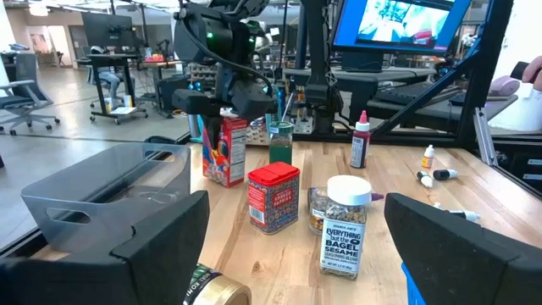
[request] the cereal box at <223, 151> less than 270 millimetres from the end effector fingertips
[reply] no
[request] Distance of the green bottle at <280, 143> from the gripper fingertips, in mm? Roughly is fine.
[reply] 422 millimetres
